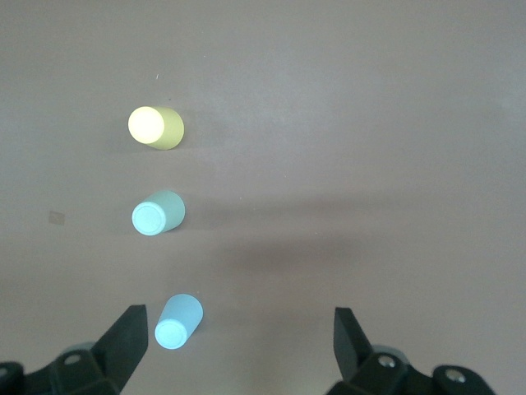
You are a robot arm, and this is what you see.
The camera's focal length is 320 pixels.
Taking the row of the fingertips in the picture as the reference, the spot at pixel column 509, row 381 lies below it.
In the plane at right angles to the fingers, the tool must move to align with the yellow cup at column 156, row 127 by 15.5 cm left and 13.2 cm up.
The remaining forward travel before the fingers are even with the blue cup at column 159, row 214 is 34.9 cm.
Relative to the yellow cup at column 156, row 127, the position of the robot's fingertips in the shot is lower.
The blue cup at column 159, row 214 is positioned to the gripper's left.
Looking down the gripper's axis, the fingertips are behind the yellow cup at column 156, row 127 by 34.9 cm.
